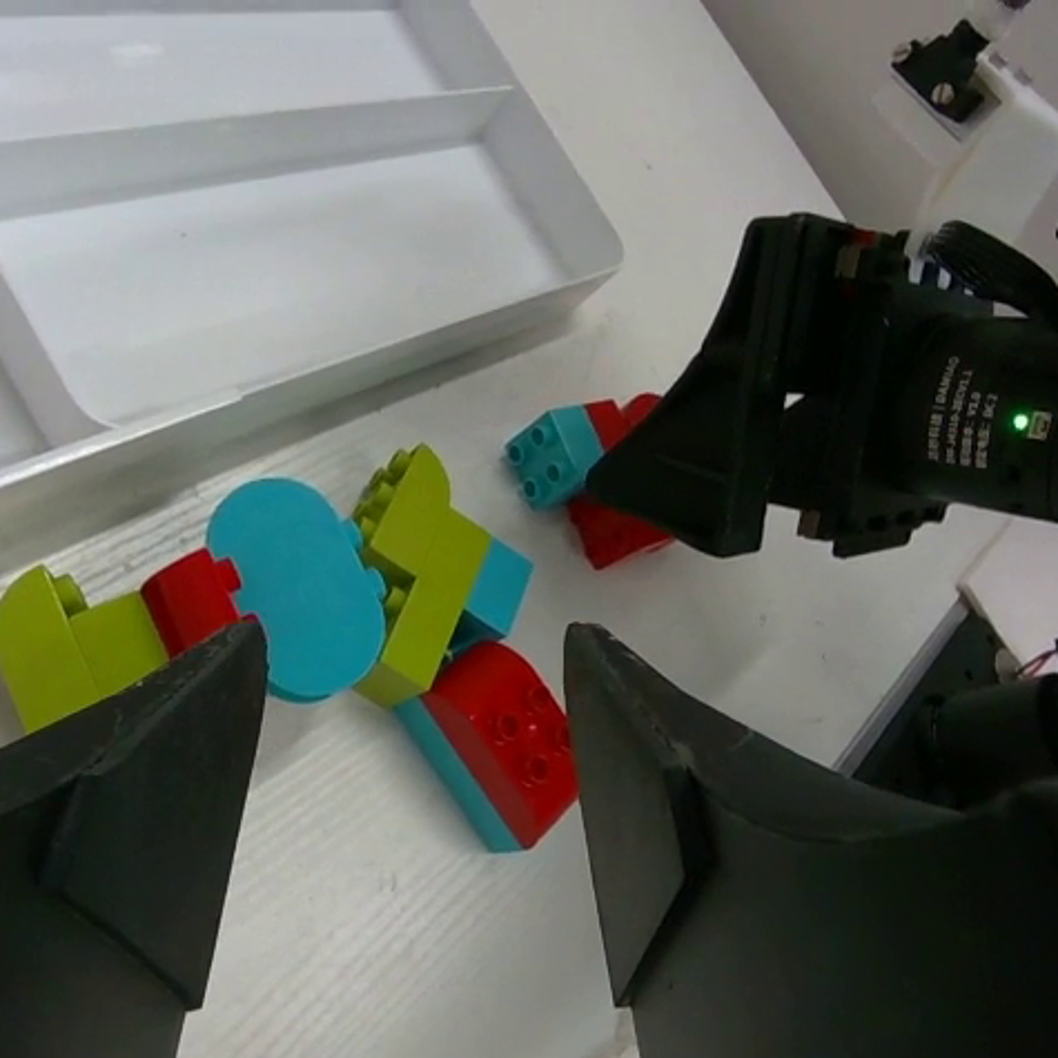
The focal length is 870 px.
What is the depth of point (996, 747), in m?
0.396
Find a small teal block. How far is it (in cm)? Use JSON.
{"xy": [413, 713], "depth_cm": 29.0}
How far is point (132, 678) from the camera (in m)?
0.223
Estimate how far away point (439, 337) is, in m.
0.330
